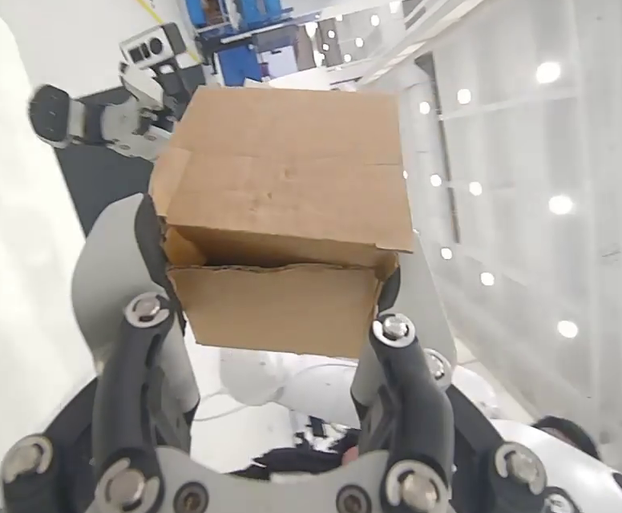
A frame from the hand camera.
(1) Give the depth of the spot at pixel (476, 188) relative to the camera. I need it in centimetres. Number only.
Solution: 778.1
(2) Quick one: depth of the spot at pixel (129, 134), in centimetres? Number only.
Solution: 36.8
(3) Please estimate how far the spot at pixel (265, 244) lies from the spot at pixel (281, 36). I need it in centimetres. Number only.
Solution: 794.3
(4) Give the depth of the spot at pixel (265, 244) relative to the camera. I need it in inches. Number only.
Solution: 4.3
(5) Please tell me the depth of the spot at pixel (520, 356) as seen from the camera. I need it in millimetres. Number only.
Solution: 7569
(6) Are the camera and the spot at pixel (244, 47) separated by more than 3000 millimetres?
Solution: Yes
